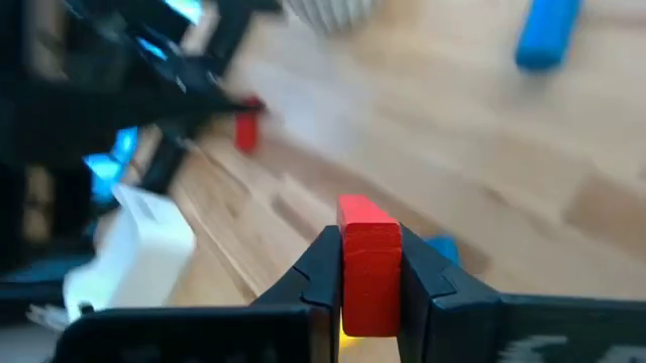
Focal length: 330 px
Operator: How far does the camera sit from the bar at pixel (368, 264)? Reply in plain English.
Robot: 8.2cm or so.
Operator: How far into the scene is the spot at (336, 183), counting from the camera? Reply in plain English.
Robot: Roughly 34.0cm.
Operator: Which is at less depth: the spot at (451, 176) or the spot at (381, 87)? Reply in plain English.
Robot: That's the spot at (451, 176).
Operator: From the camera, how far is the spot at (509, 111)? Reply in plain English.
Robot: It's roughly 25.6cm from the lens.
Operator: Guess how far the spot at (200, 58) is from the lens. Reply in plain English.
Robot: Roughly 51.6cm from the viewpoint.
Operator: Camera distance of the spot at (330, 153)? Reply in plain English.
Robot: The depth is 35.3cm.
